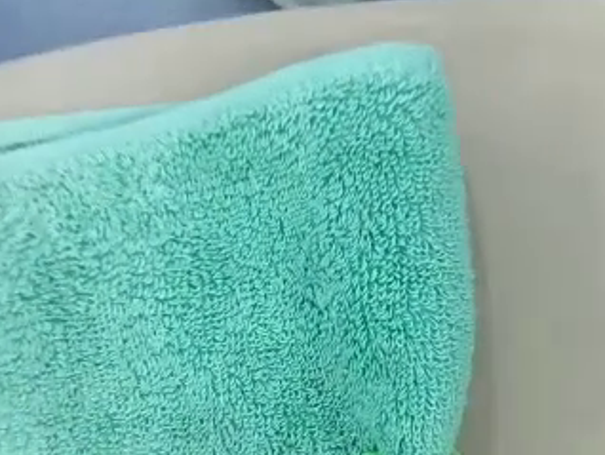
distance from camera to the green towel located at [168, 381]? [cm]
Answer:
About 15.7 centimeters.
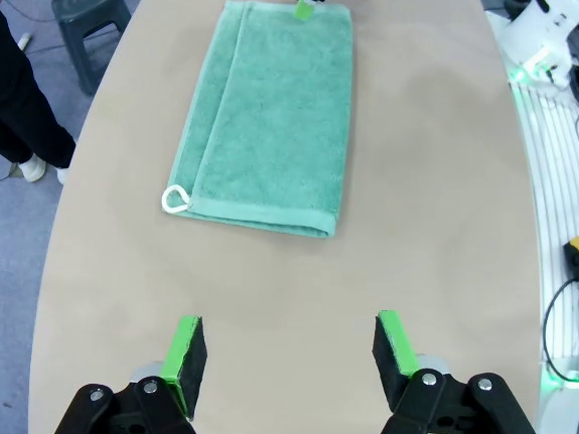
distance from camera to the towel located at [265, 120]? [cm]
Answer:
About 41.8 centimeters.
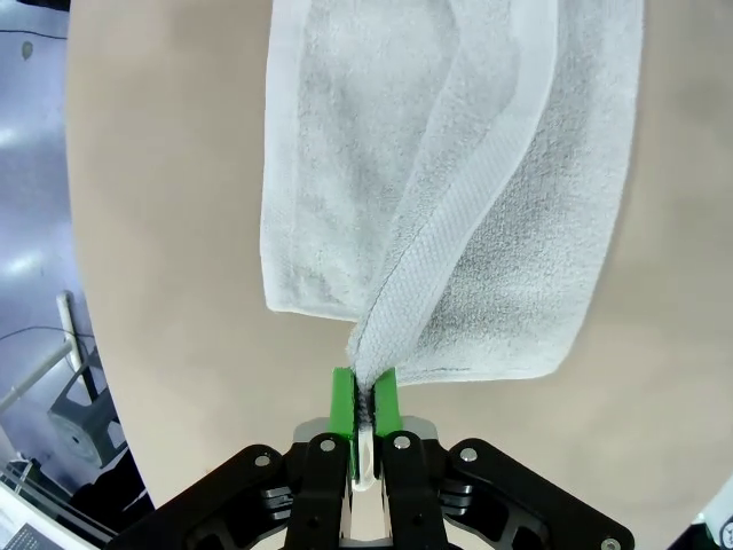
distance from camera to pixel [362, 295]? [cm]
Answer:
About 23.6 centimeters.
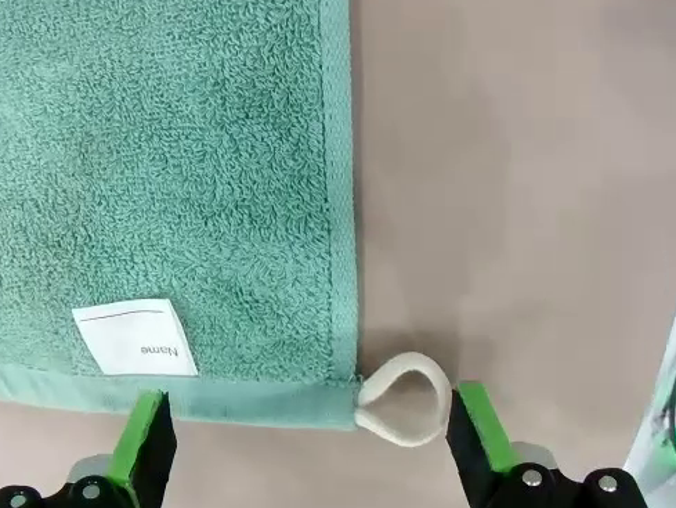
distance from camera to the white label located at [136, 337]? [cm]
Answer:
About 15.0 centimeters.
